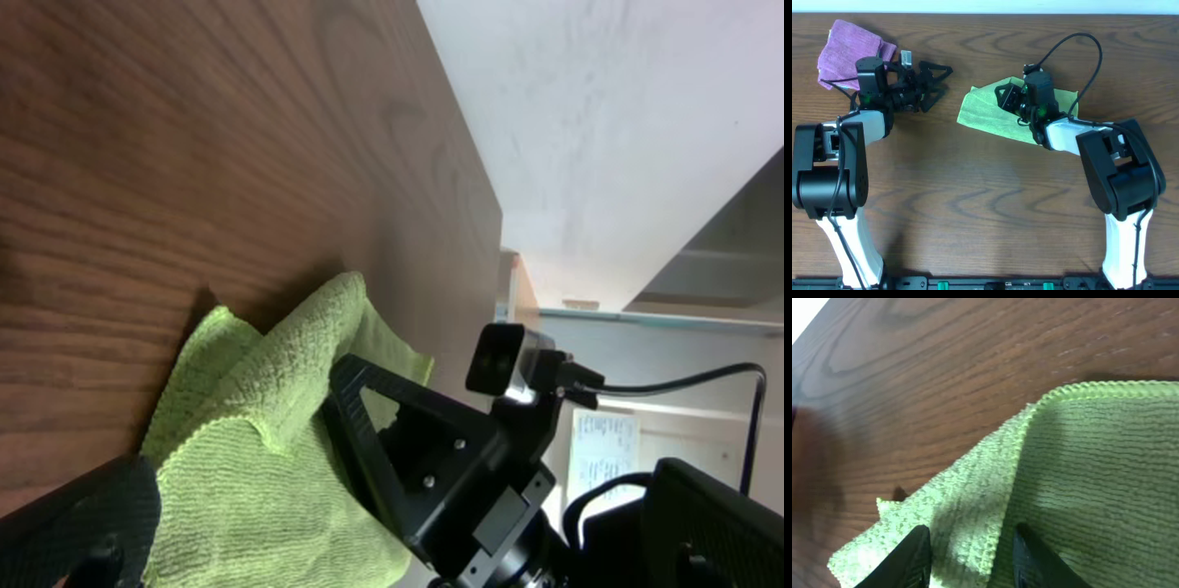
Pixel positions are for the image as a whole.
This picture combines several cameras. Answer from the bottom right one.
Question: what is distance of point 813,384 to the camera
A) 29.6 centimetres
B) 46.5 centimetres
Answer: A)

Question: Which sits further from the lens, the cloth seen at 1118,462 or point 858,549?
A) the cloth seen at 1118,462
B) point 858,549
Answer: B)

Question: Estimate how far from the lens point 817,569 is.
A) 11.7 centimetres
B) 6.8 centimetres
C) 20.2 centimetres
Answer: C)

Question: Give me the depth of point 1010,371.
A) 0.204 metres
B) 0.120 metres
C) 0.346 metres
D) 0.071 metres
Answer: B)

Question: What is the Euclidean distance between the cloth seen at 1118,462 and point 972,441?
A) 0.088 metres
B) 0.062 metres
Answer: B)

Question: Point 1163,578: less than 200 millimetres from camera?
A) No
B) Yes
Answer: B)

